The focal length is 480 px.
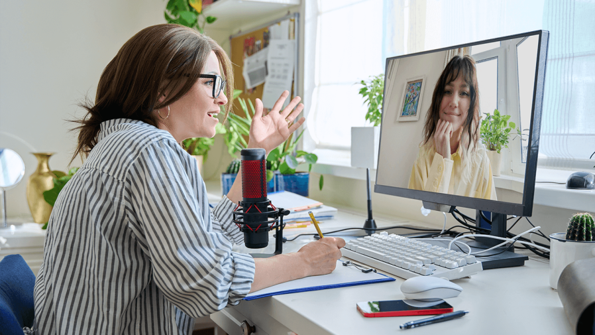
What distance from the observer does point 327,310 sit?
0.75 m

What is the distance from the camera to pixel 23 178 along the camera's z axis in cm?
232

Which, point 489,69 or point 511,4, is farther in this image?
point 511,4

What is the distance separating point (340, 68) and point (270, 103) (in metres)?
0.50

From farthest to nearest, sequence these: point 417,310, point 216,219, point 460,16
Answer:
point 460,16, point 216,219, point 417,310

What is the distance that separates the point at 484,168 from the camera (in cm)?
104

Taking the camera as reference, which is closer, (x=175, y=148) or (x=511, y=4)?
(x=175, y=148)

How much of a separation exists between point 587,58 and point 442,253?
634mm

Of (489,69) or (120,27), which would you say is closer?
(489,69)

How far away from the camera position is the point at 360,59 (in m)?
1.99

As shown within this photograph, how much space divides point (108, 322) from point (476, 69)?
0.90 metres

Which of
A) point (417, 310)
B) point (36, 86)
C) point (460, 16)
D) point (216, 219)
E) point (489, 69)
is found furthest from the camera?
point (36, 86)

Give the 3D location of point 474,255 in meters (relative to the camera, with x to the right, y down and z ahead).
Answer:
(0.38, 0.19, 1.04)

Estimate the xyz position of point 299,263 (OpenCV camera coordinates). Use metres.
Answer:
(0.00, 0.18, 0.92)

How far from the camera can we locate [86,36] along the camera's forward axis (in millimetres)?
2398

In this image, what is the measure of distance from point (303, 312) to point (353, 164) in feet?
3.07

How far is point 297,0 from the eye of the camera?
226cm

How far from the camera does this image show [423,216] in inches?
63.6

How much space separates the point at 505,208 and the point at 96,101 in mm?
898

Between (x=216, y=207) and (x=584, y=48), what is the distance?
1.01 m

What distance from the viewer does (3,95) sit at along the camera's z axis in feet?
7.34

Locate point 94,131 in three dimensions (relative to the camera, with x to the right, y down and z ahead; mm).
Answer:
(-445, -80, 1044)

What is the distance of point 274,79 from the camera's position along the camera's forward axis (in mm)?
2428
